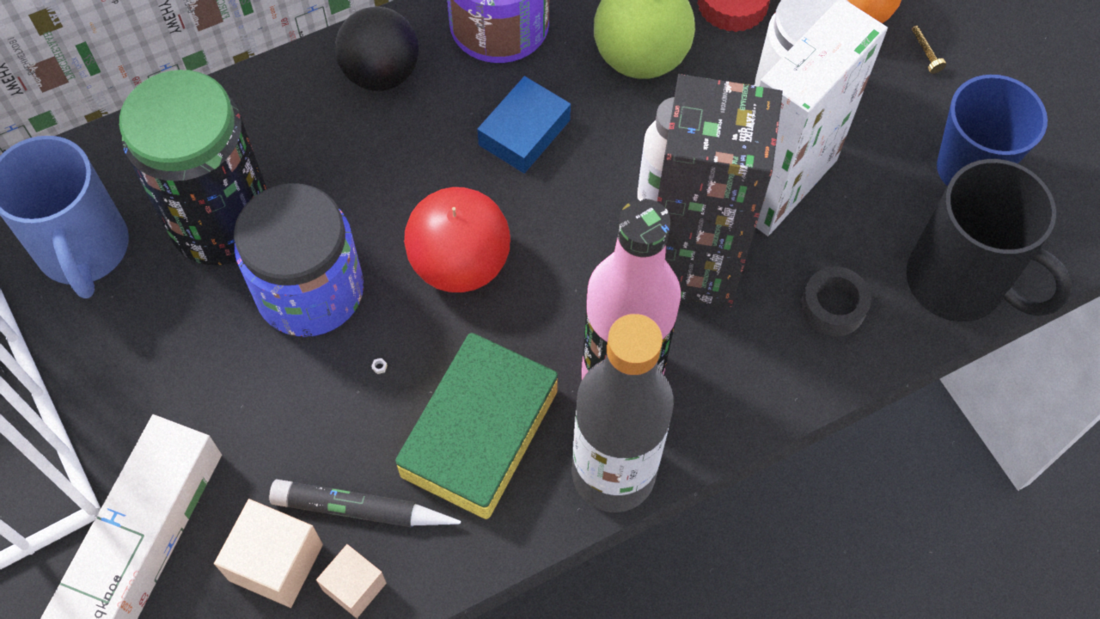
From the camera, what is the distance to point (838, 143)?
101.0 centimetres

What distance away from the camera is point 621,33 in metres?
1.026

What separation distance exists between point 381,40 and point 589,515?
40.2cm

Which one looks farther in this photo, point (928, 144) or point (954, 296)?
point (928, 144)

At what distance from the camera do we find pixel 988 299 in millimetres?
957

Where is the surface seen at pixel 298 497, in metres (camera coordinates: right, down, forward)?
(-0.175, 0.130, 0.908)

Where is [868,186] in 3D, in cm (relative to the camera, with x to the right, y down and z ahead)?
(25.4, -9.8, 104.0)

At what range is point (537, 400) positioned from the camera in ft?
3.029

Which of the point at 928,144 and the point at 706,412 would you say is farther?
the point at 928,144

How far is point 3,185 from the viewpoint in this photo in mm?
945

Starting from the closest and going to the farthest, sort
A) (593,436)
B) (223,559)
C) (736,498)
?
(593,436), (223,559), (736,498)

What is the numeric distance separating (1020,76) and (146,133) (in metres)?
0.699

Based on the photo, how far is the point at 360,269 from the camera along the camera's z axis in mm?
978

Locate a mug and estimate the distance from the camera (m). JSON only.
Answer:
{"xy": [993, 220], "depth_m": 0.982}

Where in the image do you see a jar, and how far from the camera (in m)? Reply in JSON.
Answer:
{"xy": [298, 260], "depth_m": 0.899}

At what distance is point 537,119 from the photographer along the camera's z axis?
1.037 metres

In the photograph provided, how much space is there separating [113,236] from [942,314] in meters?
0.627

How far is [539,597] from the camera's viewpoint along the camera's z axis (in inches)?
68.90

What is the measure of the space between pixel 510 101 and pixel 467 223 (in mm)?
150
